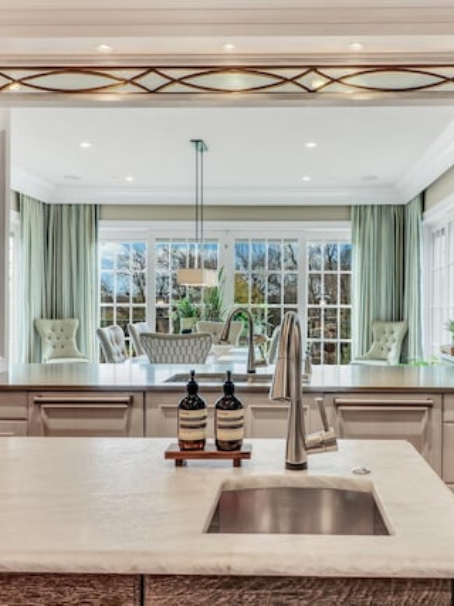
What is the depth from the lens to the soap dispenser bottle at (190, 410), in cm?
137.4
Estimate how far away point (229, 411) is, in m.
1.378
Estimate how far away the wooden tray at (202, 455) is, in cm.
136.4
